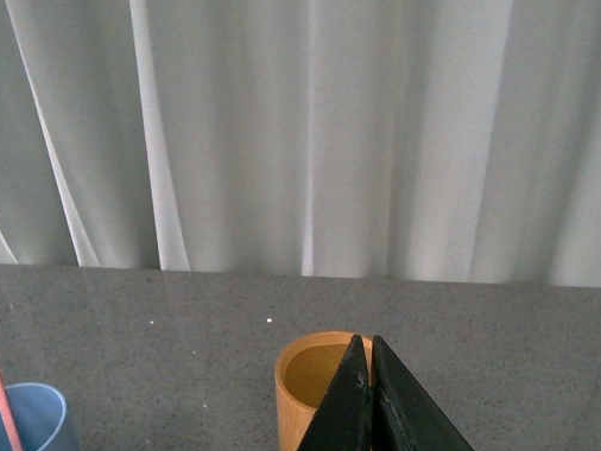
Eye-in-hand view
What's the range from the camera to the spot at (x=421, y=291)? Answer: Roughly 608 mm.
What distance is the spot at (x=402, y=24) from the camera at? Answer: About 504 mm.
How far would I have to move to get from the spot at (x=177, y=235) to the spot at (x=402, y=24) in a straight line? Answer: About 377 mm, straight-line.
The spot at (x=55, y=379) or the spot at (x=177, y=235): which one is farther away from the camera? Answer: My answer is the spot at (x=177, y=235).
How far is the spot at (x=589, y=198) from me, looking through this camera? Answer: Approximately 571 mm.
